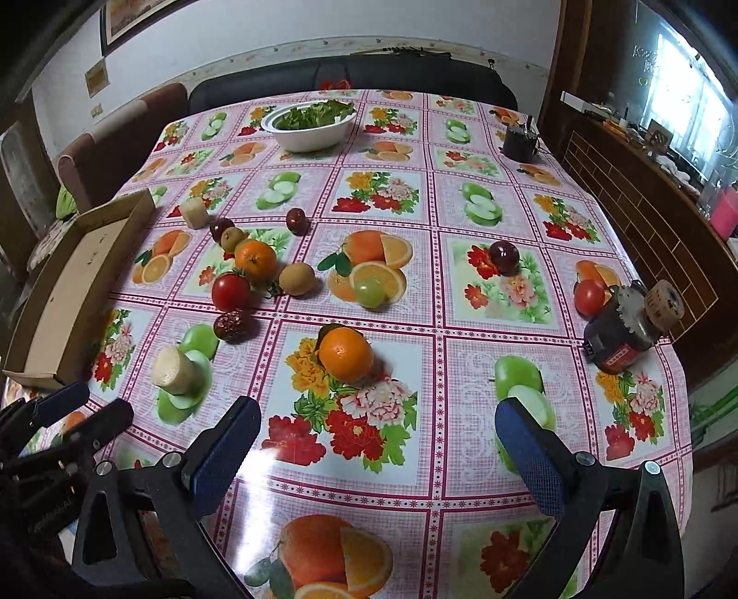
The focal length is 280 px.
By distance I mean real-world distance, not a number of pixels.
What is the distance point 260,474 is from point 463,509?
0.403ft

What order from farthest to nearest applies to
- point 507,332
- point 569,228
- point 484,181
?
1. point 484,181
2. point 569,228
3. point 507,332

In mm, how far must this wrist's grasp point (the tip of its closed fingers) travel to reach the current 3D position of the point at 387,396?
50

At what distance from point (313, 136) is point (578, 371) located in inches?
16.29

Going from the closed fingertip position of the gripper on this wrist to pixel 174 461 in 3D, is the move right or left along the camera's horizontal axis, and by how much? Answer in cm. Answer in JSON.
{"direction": "left", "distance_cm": 6.0}

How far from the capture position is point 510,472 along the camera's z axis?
0.145 metres

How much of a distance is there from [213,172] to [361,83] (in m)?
1.149

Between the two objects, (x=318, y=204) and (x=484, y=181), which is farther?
(x=484, y=181)

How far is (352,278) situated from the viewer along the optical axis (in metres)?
0.234

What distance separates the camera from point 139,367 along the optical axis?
0.176m

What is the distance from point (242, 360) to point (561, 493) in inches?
7.88

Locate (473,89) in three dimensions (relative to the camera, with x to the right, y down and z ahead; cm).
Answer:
(49.1, -116.3, 103.8)

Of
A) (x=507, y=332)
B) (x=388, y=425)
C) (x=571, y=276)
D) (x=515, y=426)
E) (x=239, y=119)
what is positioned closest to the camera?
(x=515, y=426)

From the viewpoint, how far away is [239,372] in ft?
0.601

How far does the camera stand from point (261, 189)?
1.037 ft

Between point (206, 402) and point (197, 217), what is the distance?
218mm

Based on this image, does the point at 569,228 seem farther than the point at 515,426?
Yes

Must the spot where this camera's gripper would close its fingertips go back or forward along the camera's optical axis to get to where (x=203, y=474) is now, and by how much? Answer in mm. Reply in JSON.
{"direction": "back", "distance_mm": 70}

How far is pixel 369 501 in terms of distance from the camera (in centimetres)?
13.7

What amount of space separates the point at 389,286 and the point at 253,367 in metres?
0.123

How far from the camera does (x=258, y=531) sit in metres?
0.121

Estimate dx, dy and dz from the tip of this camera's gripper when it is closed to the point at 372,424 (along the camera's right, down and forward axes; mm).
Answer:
(-3, 29, 37)

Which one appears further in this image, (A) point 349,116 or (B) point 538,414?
(A) point 349,116

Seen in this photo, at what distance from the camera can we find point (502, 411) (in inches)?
3.94

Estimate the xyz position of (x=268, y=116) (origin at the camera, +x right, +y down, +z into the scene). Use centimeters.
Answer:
(-17.5, -32.4, 34.9)

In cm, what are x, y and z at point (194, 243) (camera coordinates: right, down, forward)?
(-20.3, -8.2, 26.2)

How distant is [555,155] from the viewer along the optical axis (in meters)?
1.044
